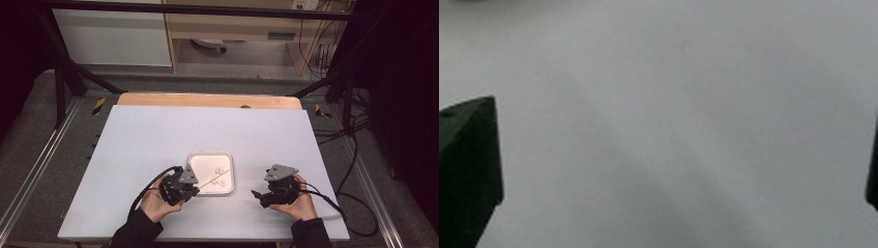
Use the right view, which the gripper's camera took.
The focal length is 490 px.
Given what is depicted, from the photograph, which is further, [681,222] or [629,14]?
[629,14]

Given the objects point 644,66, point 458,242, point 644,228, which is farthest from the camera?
point 644,66

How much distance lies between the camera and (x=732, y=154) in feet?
0.50

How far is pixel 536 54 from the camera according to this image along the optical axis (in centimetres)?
15.2

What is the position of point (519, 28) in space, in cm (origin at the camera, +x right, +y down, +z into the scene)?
(-4.5, -3.1, 15.4)

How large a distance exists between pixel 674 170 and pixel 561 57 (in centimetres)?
5.0

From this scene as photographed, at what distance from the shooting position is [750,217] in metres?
0.14

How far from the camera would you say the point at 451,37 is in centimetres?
14.8

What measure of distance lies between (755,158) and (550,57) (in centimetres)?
7.1

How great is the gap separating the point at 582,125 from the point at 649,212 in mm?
32

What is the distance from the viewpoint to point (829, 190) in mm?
153

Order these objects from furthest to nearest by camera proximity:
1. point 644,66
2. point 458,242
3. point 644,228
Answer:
point 644,66, point 644,228, point 458,242

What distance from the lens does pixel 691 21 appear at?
16.8cm

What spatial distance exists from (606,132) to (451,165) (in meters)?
0.07

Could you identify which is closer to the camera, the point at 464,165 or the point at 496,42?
the point at 464,165

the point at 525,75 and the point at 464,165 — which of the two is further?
the point at 525,75

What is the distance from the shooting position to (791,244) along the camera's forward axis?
0.471ft

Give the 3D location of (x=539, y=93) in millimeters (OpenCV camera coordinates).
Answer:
(-36, -9, 147)

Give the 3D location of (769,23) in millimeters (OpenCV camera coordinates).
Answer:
(39, -36, 173)

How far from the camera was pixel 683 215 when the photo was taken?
0.14m

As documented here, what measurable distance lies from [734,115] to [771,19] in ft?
0.14

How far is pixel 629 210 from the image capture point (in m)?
0.14

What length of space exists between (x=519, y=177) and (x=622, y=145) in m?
0.03
